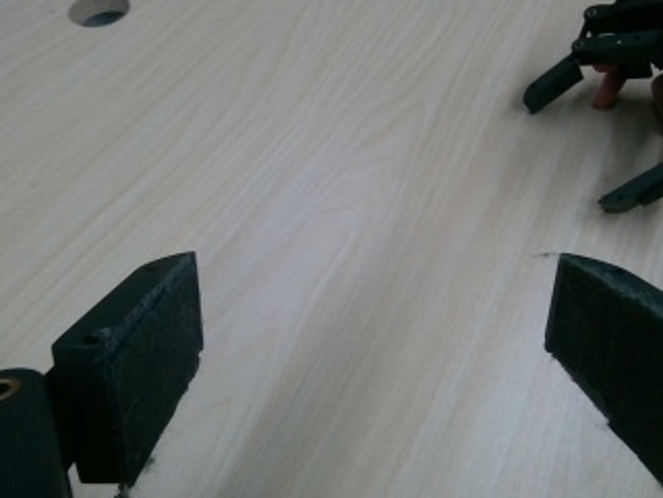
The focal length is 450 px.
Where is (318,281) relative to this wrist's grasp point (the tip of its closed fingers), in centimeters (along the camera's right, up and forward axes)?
(-1.8, -1.1, 14.2)

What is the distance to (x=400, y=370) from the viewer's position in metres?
0.232

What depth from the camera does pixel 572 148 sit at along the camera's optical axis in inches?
12.25

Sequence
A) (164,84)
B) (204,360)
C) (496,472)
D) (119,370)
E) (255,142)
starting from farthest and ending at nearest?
(164,84), (255,142), (204,360), (496,472), (119,370)

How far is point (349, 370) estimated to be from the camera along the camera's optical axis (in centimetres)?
23.1

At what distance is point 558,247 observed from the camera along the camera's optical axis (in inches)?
10.63

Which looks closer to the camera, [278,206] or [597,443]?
[597,443]

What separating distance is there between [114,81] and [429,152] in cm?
23.6

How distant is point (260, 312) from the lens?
246 mm

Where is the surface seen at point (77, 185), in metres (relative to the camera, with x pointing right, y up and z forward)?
(-0.161, 0.040, 0.285)

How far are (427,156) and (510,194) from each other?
0.194 ft

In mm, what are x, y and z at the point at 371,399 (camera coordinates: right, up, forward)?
(20, -75, 224)

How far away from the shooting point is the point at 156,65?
1.126ft

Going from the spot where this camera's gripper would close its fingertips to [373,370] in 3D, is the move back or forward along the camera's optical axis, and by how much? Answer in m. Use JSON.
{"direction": "forward", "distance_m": 0.118}

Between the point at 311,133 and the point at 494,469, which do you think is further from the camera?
the point at 311,133

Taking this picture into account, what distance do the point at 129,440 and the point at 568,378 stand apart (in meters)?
0.227

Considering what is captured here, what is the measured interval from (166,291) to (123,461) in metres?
0.029

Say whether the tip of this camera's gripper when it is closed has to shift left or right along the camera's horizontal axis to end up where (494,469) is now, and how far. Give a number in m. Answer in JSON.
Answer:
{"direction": "right", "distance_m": 0.066}

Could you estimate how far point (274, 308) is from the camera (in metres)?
0.247

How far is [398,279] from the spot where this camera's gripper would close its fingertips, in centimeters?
14.7

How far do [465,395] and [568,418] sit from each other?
0.170ft

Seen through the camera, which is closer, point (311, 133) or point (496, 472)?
point (496, 472)

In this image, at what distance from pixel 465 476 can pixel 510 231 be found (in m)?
0.143

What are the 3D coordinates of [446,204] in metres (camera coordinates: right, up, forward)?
(0.073, 0.028, 0.284)

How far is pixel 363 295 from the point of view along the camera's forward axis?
0.826 ft

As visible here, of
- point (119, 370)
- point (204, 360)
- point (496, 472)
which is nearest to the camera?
point (119, 370)

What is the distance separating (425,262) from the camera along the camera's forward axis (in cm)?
26.3
